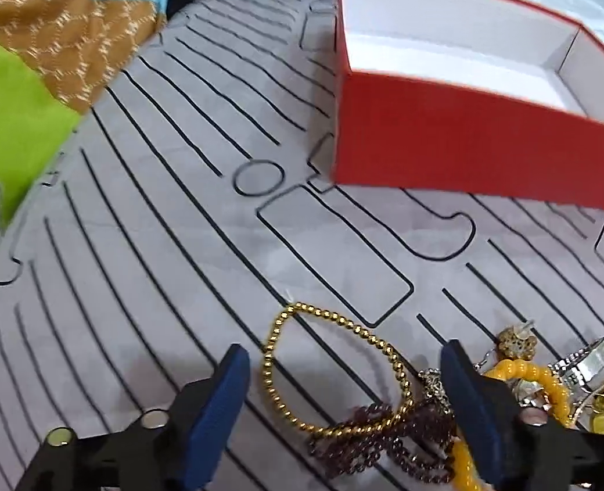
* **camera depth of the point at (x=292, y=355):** 5.3in
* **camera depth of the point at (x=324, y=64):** 9.3in
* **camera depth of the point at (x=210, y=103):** 8.3in
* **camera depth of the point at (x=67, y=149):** 7.7in
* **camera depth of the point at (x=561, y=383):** 4.6in
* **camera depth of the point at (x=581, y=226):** 6.4in
